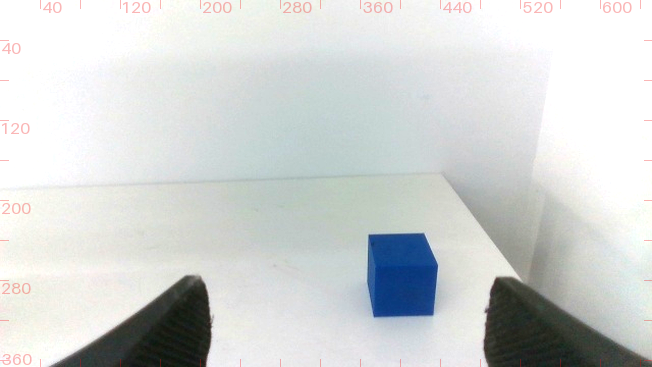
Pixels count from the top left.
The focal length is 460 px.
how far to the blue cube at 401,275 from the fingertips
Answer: 25.5 centimeters
